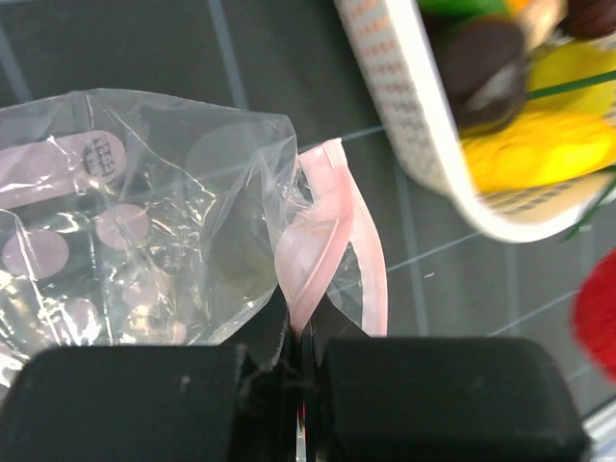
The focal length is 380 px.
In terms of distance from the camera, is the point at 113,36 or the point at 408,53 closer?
the point at 408,53

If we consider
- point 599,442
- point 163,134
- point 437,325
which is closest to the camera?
point 163,134

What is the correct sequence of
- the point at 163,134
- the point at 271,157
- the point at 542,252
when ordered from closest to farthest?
1. the point at 163,134
2. the point at 271,157
3. the point at 542,252

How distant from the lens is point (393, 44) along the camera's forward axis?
176 mm

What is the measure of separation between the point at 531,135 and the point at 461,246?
118mm

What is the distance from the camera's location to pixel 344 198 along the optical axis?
13.2 cm

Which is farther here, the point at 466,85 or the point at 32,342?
the point at 32,342

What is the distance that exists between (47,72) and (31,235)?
8.8cm

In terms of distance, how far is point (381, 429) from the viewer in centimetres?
2.9

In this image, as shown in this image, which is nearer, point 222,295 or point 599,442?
point 222,295

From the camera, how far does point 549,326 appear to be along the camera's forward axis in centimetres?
39.2

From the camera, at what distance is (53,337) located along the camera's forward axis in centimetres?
22.0

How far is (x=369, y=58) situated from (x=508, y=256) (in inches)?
9.07

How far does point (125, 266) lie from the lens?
0.23 m

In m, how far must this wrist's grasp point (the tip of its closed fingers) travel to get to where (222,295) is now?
0.13

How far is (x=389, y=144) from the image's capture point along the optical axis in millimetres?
273

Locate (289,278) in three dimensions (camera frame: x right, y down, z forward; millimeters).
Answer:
(-7, 15, 127)

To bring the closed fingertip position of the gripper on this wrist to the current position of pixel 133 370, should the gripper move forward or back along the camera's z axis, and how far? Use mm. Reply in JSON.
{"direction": "back", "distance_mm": 117}

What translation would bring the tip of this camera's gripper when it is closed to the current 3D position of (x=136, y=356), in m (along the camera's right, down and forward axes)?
(-0.012, -0.007, -0.116)

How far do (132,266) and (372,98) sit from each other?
0.19 m

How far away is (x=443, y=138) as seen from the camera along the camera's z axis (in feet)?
0.60

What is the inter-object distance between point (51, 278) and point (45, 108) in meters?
0.10

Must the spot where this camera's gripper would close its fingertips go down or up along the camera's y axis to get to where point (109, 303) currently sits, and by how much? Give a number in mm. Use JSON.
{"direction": "down", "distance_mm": 25}

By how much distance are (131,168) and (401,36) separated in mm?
164

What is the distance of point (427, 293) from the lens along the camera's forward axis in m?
0.32

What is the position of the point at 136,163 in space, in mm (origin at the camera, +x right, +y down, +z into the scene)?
(-102, -41, 222)

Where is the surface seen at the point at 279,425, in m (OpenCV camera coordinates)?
(-0.005, 0.031, 0.060)
